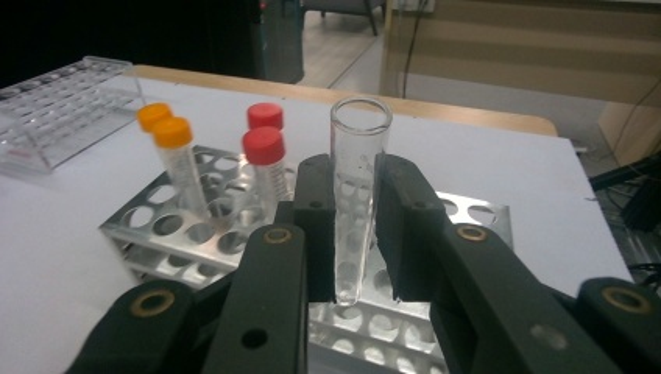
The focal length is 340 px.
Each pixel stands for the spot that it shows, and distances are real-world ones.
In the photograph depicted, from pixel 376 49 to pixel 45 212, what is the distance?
3002mm

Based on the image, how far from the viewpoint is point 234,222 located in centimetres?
21.0

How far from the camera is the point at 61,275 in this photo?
26.8cm

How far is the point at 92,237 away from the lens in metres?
0.299

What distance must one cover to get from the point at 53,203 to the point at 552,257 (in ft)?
1.529

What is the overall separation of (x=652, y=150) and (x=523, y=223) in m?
1.516

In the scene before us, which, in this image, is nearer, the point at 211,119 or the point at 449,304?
the point at 449,304

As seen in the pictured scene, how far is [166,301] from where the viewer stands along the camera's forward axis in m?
0.060

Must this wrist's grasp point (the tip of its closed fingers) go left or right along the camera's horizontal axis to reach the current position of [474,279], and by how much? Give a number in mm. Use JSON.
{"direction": "right", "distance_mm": 17}

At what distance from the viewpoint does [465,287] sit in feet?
0.209

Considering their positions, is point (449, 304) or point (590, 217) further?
point (590, 217)

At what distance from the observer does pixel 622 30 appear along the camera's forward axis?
3.896 feet

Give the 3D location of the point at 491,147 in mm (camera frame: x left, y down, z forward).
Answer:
(-200, -50, 414)

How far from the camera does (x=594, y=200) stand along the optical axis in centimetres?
33.7

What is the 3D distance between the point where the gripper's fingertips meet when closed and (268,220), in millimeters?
109

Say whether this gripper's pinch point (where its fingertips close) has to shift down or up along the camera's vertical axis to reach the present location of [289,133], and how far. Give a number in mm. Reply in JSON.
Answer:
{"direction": "up", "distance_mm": 80}

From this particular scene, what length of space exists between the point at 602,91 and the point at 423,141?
1.322m

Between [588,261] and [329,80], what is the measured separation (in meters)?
2.255

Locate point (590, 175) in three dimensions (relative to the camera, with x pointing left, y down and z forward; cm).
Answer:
(-113.6, -5.6, 146.2)

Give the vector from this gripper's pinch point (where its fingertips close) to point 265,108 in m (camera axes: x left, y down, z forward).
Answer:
(0.046, -0.055, 0.084)

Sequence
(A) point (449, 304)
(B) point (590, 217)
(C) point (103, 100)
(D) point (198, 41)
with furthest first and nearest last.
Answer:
1. (D) point (198, 41)
2. (C) point (103, 100)
3. (B) point (590, 217)
4. (A) point (449, 304)

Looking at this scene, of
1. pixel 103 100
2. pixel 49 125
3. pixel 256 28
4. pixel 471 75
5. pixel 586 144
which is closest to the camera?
pixel 49 125

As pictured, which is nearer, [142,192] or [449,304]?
[449,304]

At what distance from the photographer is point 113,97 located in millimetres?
446

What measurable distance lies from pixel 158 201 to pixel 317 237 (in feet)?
0.653

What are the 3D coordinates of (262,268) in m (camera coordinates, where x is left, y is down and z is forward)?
(0.013, 0.015, 0.064)

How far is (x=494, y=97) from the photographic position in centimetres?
209.7
